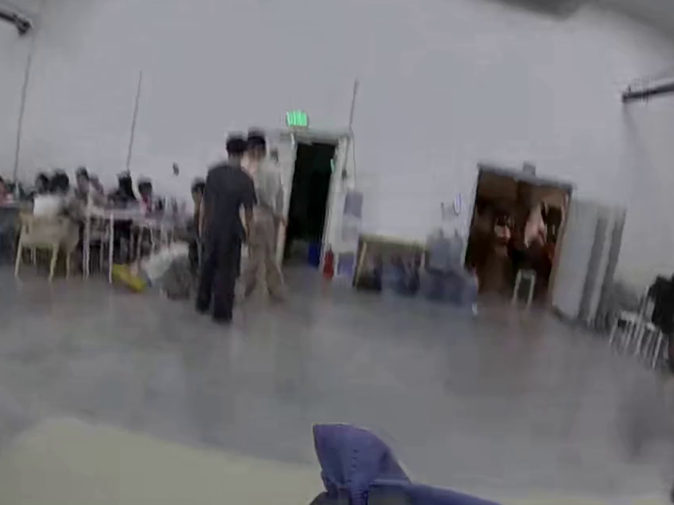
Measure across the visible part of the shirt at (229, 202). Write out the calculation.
True size ≈ 64.6 cm
Edge pixels: (229, 163), (229, 237)
Size in pixels = 237 − 163 = 74 px
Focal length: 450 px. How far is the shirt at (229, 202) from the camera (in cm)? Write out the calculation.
Distance = focal length × true size ÷ size in pixels = 450 × 64.6 ÷ 74 = 392.8 cm
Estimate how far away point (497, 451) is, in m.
2.483
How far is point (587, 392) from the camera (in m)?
3.581
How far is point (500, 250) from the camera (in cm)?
733.4
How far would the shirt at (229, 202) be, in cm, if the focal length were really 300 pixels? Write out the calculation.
Distance = focal length × true size ÷ size in pixels = 300 × 64.6 ÷ 74 = 261.9 cm
